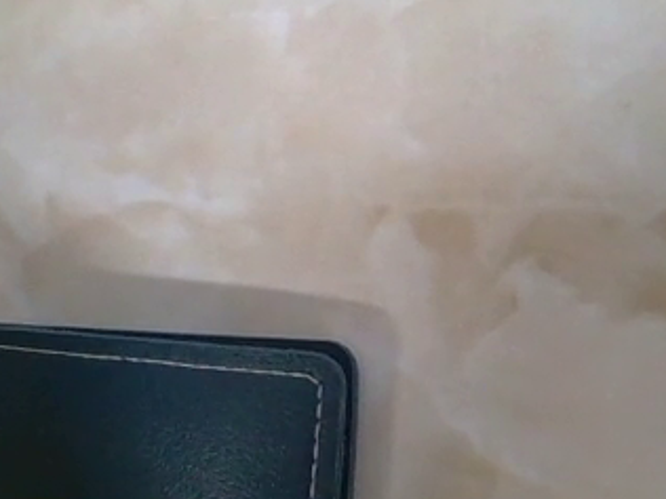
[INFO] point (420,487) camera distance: 12.7 cm
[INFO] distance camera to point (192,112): 14.8 cm
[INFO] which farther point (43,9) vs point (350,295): Point (43,9)
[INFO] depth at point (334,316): 13.5 cm
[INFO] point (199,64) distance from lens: 14.8 cm
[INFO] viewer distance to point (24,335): 14.5 cm
